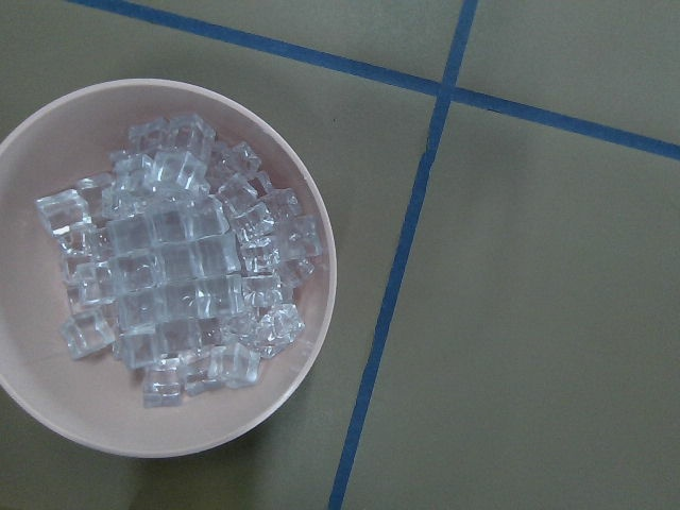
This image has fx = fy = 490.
[INFO] the ice located at (86, 332) grasp width: 2.7 centimetres
[INFO] the ice located at (86, 332) depth value: 31.2 centimetres
